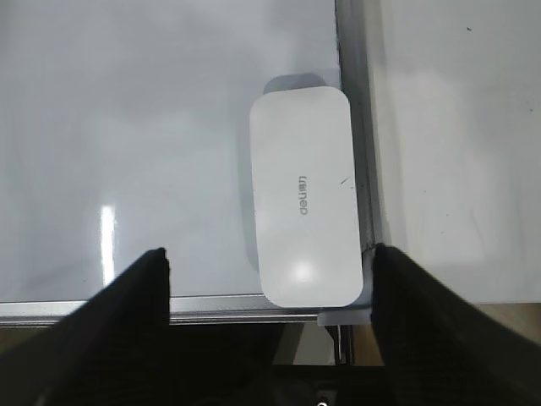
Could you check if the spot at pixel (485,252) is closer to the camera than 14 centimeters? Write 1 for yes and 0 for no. 0
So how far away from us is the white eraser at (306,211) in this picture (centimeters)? 24.7 centimeters.
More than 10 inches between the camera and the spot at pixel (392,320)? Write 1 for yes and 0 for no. 0
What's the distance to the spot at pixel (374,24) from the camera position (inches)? 11.0 inches from the camera.
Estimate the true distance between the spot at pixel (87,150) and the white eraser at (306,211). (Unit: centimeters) Approximately 18.1 centimeters.
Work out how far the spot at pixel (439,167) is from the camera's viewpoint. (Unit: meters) Looks like 0.274 meters.
